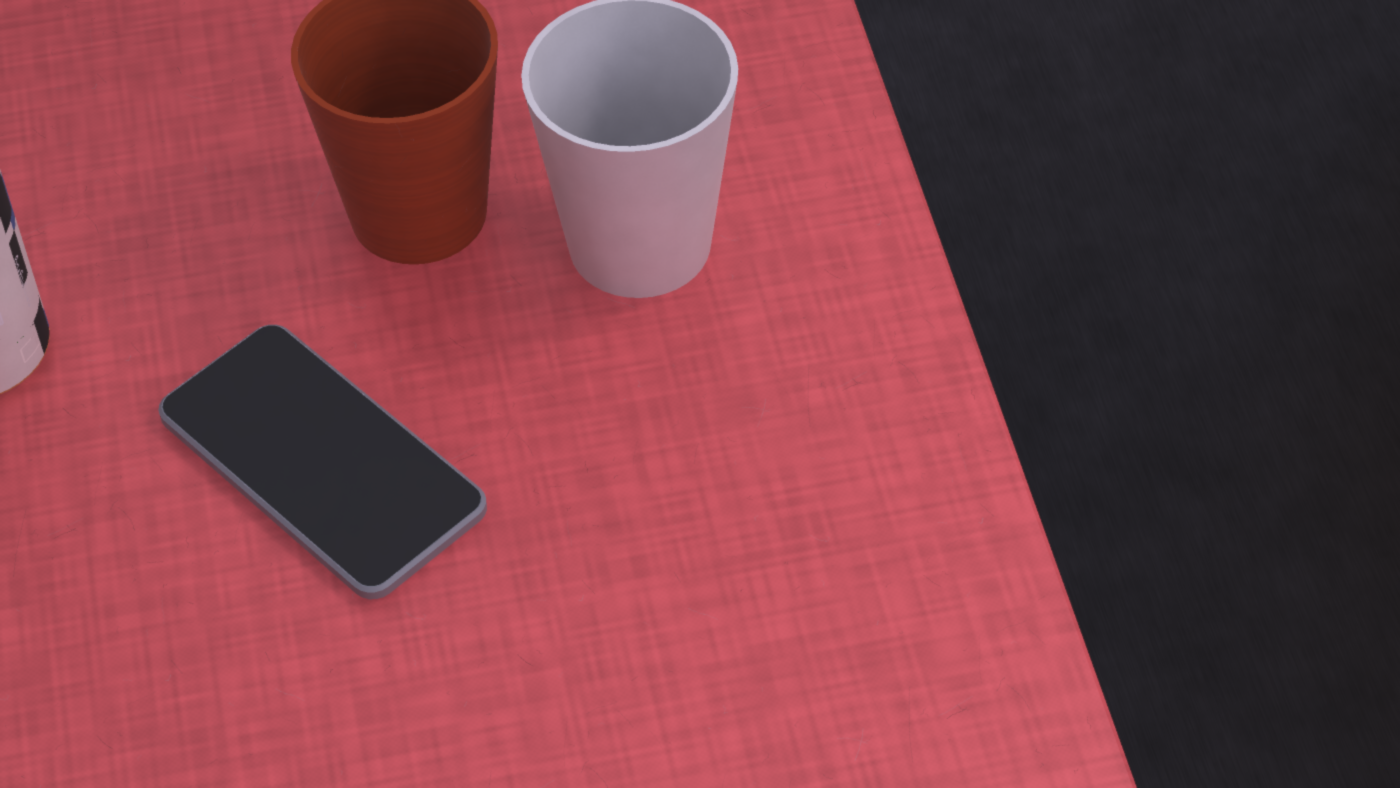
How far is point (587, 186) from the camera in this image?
3.994ft

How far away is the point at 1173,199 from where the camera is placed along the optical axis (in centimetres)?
256.2

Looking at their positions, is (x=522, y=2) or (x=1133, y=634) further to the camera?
(x=1133, y=634)

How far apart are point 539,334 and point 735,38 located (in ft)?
0.655

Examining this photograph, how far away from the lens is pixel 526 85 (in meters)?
1.213

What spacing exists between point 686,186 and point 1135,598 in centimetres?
116.3

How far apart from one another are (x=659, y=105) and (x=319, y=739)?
32.4 centimetres

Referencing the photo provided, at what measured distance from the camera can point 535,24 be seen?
1.389m

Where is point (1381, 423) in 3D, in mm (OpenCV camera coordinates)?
(563, 24, 2404)

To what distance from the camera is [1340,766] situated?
2205 mm

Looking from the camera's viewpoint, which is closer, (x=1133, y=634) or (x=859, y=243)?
(x=859, y=243)

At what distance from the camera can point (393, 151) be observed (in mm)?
1224

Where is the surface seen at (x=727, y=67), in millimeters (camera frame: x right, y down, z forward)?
(12, -138, 1226)

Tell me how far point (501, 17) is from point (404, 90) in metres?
0.108

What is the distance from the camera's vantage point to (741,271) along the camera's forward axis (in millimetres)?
1291

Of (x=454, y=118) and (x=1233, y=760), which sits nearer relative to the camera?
(x=454, y=118)

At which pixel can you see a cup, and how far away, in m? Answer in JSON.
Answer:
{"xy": [633, 99], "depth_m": 1.280}

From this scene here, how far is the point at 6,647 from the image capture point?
117.7 centimetres
